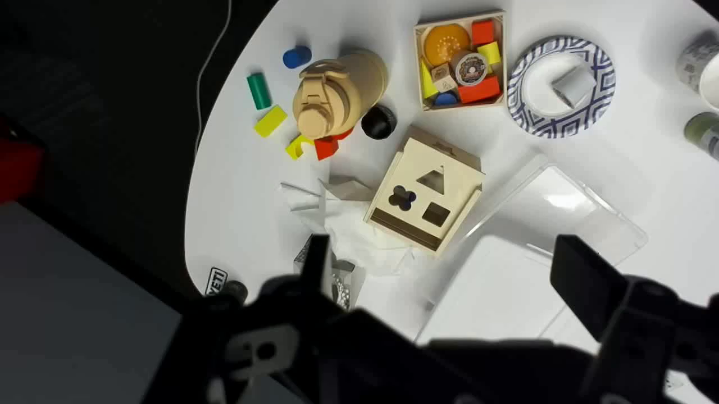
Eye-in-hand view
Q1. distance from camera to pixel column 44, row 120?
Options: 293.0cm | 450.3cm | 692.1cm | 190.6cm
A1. 190.6cm

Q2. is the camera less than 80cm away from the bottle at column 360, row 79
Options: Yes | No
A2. Yes

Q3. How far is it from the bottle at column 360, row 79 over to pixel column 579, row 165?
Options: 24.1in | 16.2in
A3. 16.2in

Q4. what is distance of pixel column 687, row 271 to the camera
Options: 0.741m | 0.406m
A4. 0.741m

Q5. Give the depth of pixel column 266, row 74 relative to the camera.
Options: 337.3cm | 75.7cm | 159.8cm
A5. 75.7cm

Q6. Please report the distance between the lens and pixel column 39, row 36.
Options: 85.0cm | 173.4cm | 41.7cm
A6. 173.4cm

